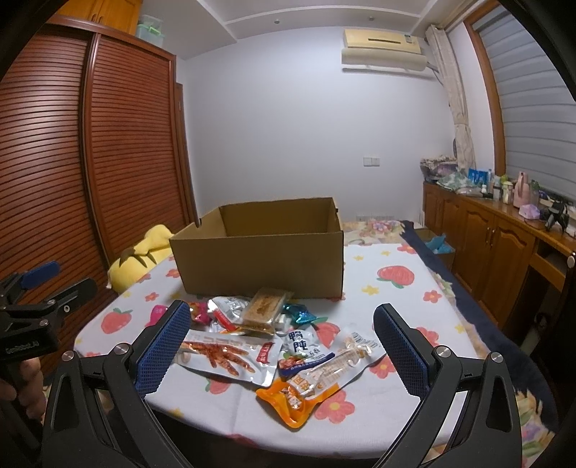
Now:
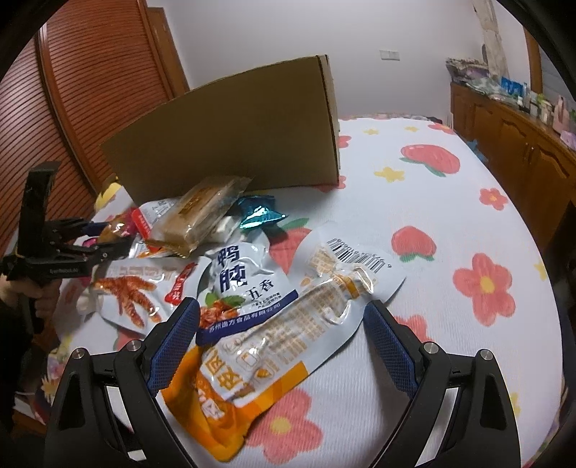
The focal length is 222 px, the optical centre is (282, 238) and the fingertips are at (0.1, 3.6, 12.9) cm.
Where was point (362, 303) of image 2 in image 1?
[365, 360]
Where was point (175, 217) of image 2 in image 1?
[253, 312]
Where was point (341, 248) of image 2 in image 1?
[357, 337]
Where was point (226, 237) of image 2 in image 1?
[284, 325]
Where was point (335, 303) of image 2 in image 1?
[353, 358]
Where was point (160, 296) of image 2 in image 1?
[252, 358]
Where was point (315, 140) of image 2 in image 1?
[333, 274]
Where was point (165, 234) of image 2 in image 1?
[249, 321]
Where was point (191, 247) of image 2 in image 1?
[274, 330]
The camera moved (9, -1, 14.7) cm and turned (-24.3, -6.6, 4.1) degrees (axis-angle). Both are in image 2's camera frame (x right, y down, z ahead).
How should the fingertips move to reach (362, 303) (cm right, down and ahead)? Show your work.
Match in image 1: (365, 360)
Lens distortion: too large to triangulate
Depth by eye ≈ 11.2 cm
Right of the camera ≈ 4.4 cm
Down from the camera ≈ 3.6 cm
From the fingertips = (right, down, depth) - fingertips = (4.4, 3.6, 11.2) - (0.1, 3.6, 12.9) = (4.3, 0.0, -1.7) cm
Between the fingers? maybe
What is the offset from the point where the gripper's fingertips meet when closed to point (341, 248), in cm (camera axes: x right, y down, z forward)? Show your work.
Match in image 1: (357, 337)
Lens distortion: too large to triangulate
Depth by eye ≈ 13.9 cm
Right of the camera = (x - centre x) * depth / focal length = (341 - 282) * 13.9 / 222 = 3.7 cm
Down from the camera = (y - centre y) * depth / focal length = (248 - 238) * 13.9 / 222 = 0.6 cm
From the fingertips = (right, down, depth) - fingertips = (3.7, 0.6, 13.9) - (0.1, 3.6, 12.9) = (3.6, -3.0, 1.0) cm
Between the fingers? no
